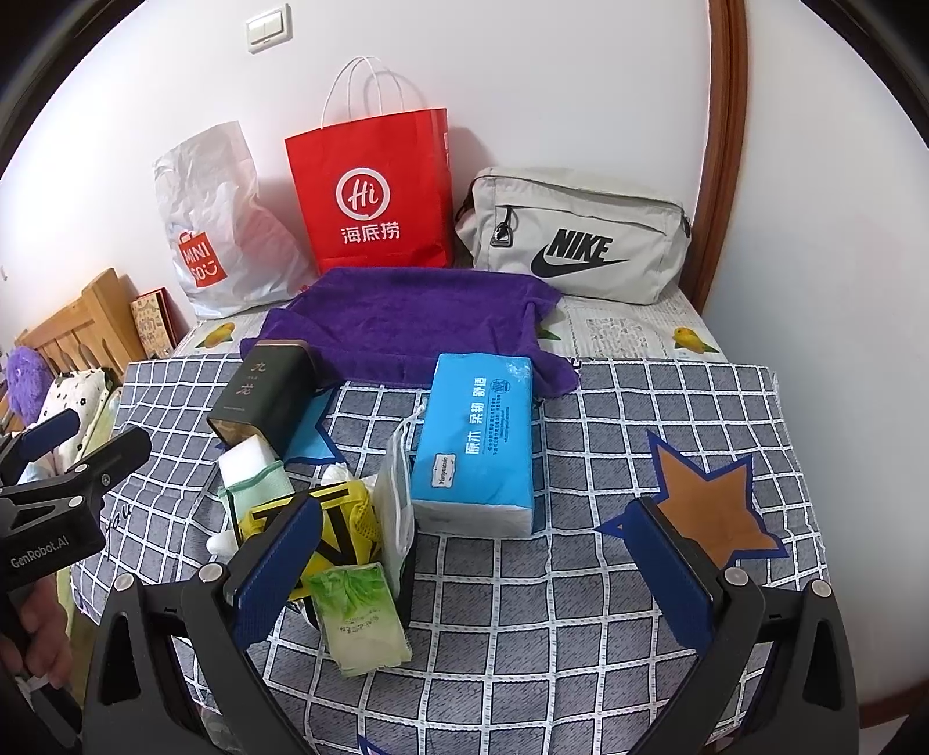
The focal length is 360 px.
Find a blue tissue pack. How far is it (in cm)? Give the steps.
Position in the image: (472, 470)
Edges: (418, 445), (530, 445)
Size in the image = 530 − 418 = 112 px
Real size ≈ 8.4 cm
Depth = focal length × real size ÷ size in the image = 360 × 8.4 ÷ 112 = 27.0 cm
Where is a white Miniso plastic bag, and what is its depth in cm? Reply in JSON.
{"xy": [237, 261], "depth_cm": 43.4}
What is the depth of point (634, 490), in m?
0.287
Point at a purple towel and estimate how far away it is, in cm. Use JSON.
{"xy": [375, 323], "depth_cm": 46.4}
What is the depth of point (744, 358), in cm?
52.5
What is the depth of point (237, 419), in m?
0.282
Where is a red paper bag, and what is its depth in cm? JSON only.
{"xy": [372, 182], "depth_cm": 43.4}
